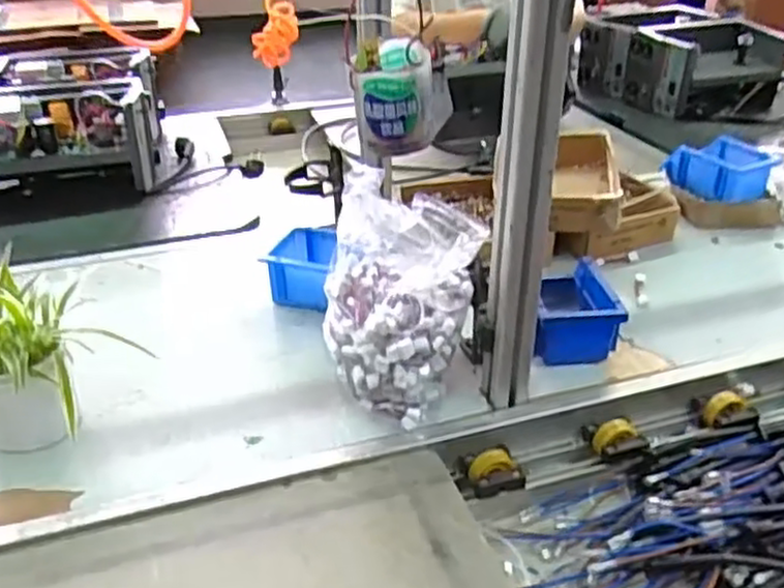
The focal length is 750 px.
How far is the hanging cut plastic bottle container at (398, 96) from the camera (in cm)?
58.6
